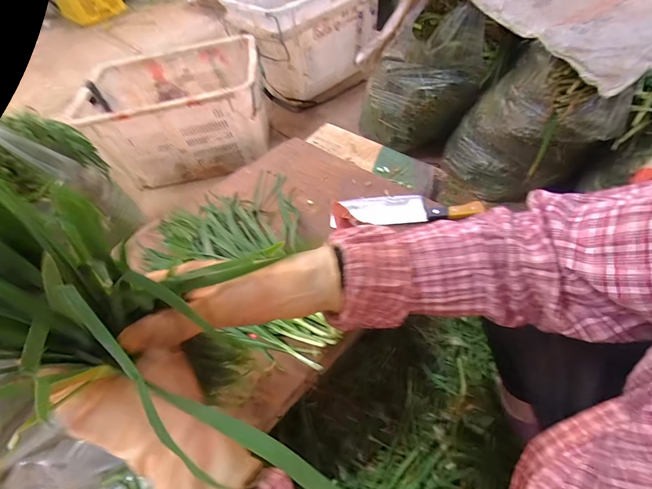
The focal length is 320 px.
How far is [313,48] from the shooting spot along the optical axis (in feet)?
4.597

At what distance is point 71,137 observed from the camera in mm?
698

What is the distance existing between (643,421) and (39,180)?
930 mm

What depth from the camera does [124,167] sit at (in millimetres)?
1218

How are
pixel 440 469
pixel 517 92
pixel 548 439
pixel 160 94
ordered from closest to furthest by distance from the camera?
1. pixel 548 439
2. pixel 440 469
3. pixel 517 92
4. pixel 160 94

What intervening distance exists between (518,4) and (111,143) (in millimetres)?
1289

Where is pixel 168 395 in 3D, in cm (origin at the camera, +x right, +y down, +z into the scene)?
(-9.4, 9.1, 19.1)

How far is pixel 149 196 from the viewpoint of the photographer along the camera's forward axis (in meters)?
1.301

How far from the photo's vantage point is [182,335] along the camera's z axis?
22.0 centimetres

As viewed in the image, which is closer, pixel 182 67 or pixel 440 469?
pixel 440 469

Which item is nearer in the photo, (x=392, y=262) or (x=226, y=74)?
(x=392, y=262)

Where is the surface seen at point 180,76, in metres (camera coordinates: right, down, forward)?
(-0.629, -0.725, 1.374)

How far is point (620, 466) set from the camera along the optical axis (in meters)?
0.228

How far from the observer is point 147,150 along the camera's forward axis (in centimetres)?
121.3

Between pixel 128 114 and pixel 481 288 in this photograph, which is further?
pixel 128 114

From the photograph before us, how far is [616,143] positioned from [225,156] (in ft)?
3.857

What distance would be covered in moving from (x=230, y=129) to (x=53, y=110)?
166.3 centimetres

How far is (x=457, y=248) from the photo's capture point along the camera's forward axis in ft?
0.913

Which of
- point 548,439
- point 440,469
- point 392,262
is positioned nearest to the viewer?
point 392,262

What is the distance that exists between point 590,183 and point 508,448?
2.302 feet

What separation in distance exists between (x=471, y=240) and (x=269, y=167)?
1.798 ft

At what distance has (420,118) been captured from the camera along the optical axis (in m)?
1.048

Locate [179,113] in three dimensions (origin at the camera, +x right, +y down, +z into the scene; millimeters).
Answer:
(-480, -429, 1045)
